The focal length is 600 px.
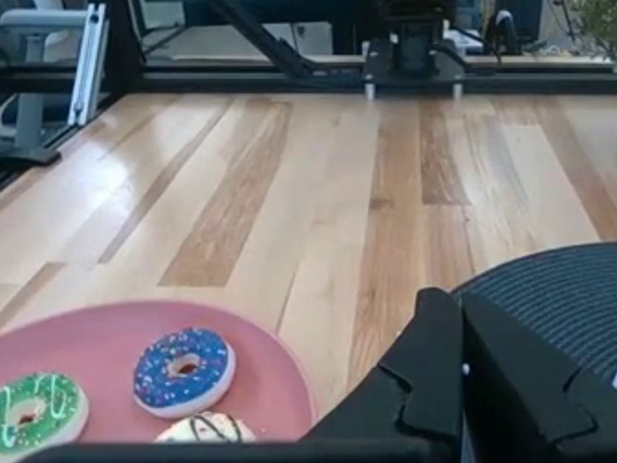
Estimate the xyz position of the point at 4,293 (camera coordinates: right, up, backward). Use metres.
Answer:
(-0.191, -0.039, -0.414)

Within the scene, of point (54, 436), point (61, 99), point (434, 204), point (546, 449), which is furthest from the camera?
point (61, 99)

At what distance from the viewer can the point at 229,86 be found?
75.4 cm

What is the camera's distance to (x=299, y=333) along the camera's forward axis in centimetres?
35.3

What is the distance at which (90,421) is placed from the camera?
30.2 cm

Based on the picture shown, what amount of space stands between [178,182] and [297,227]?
0.140 m

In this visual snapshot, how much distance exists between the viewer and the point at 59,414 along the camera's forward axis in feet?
0.947

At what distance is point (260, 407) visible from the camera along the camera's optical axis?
0.294 metres

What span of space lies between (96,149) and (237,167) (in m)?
0.156

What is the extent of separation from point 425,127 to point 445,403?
579 millimetres

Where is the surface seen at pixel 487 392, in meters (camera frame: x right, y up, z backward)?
(0.025, -0.022, -0.080)

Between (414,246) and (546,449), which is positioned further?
(414,246)

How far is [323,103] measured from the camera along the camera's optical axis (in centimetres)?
69.9

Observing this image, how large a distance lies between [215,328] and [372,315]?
93 millimetres

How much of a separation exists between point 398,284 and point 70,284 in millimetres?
214

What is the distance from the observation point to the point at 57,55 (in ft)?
2.724

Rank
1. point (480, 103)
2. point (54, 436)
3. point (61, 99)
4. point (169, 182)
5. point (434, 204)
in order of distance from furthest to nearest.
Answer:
point (61, 99)
point (480, 103)
point (169, 182)
point (434, 204)
point (54, 436)

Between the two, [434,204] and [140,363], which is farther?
[434,204]

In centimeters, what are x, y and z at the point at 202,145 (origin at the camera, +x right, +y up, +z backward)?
(-10.2, 8.5, -60.9)

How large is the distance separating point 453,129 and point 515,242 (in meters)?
0.225

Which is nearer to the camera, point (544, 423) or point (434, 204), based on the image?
point (544, 423)

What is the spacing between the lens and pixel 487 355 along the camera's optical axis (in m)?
0.079

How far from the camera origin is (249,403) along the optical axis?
29.8 cm
